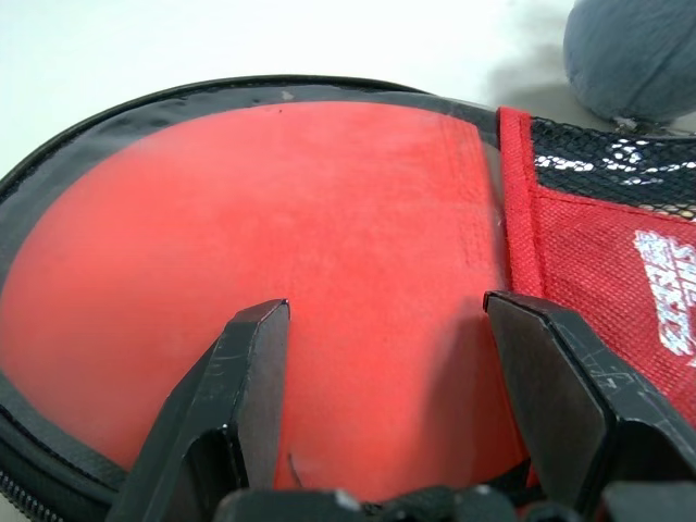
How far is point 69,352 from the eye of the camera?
10.3 cm

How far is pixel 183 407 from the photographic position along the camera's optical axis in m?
0.065

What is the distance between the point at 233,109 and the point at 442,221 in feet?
0.310

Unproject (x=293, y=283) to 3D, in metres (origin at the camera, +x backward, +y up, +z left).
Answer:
(-0.121, -0.006, 0.016)

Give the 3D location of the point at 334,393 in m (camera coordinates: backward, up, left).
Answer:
(-0.101, -0.031, 0.003)

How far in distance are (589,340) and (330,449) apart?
0.056m

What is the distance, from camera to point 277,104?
0.173 metres

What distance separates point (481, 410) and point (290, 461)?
44 mm

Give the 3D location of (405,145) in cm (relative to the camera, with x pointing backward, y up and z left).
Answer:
(-15.8, 4.4, -2.1)

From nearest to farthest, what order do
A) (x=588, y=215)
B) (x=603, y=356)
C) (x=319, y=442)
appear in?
(x=603, y=356), (x=319, y=442), (x=588, y=215)

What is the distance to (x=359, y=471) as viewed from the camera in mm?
91

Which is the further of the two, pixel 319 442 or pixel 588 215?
pixel 588 215

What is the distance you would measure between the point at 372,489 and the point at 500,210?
9.3cm

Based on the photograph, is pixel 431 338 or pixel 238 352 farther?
pixel 431 338

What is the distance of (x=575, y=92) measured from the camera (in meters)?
0.189

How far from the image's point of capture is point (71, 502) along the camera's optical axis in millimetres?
79

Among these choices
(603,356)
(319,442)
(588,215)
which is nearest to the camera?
(603,356)

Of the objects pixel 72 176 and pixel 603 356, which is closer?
pixel 603 356

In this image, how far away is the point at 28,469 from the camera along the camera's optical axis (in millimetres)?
83

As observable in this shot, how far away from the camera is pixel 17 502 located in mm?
82

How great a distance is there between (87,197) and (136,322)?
0.171 ft

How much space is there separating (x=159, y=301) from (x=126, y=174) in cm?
5.4

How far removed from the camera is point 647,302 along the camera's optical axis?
0.111 m
